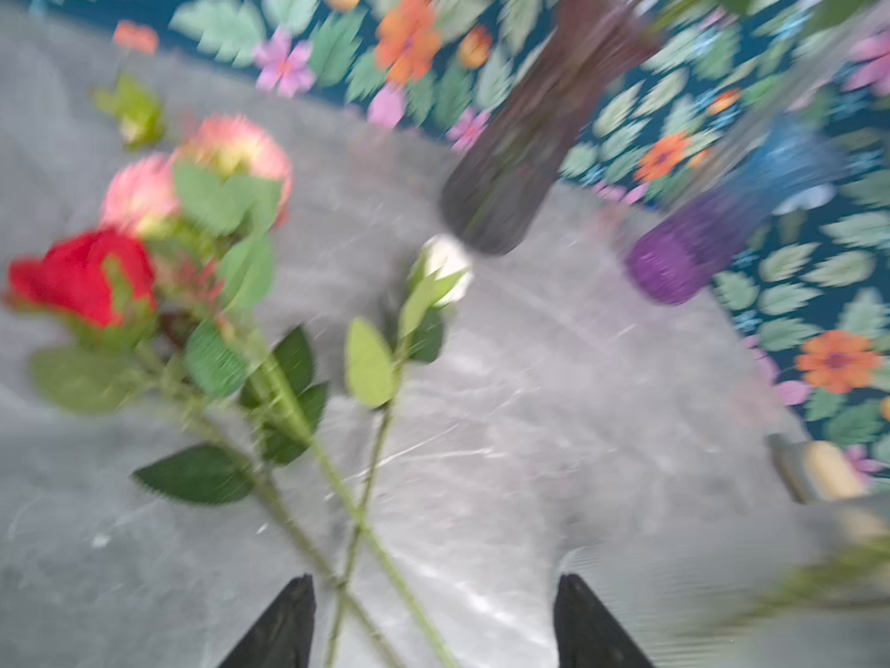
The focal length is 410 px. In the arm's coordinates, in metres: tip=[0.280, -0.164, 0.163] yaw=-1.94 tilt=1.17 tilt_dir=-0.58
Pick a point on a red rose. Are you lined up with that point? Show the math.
Red rose: at (89, 278)
Where the gripper would land, going straight down: (302, 658)
Error right in the image ≈ -0.142 m
Error up in the image ≈ 0.142 m
Image right, in the arm's axes = (cos(yaw), sin(yaw)) = (cos(-1.94), sin(-1.94)) = (-0.361, -0.933)
Image up, in the arm's axes = (-sin(yaw), cos(yaw)) = (0.933, -0.361)
Move = error right × image right + error up × image up = -0.142 × (-0.361, -0.933) + 0.142 × (0.933, -0.361) = (0.184, 0.081) m
Target = tip + move = (0.280, -0.164) + (0.184, 0.081) = (0.464, -0.083) m
Distance to move = √(0.184² + 0.081²) = 0.201 m
Lined up (within 0.02 m)? 0.201 ≥ 0.02, so no
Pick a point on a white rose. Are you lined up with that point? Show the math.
White rose: at (440, 253)
Where the gripper would land, going straight down: (302, 658)
Error right in the image ≈ 0.050 m
Error up in the image ≈ 0.256 m
Image right, in the arm's axes = (cos(yaw), sin(yaw)) = (cos(-1.94), sin(-1.94)) = (-0.361, -0.933)
Image up, in the arm's axes = (-sin(yaw), cos(yaw)) = (0.933, -0.361)
Move = error right × image right + error up × image up = 0.050 × (-0.361, -0.933) + 0.256 × (0.933, -0.361) = (0.221, -0.139) m
Target = tip + move = (0.280, -0.164) + (0.221, -0.139) = (0.501, -0.303) m
Distance to move = √(0.221² + (-0.139)²) = 0.261 m
Lined up (within 0.02 m)? 0.261 ≥ 0.02, so no
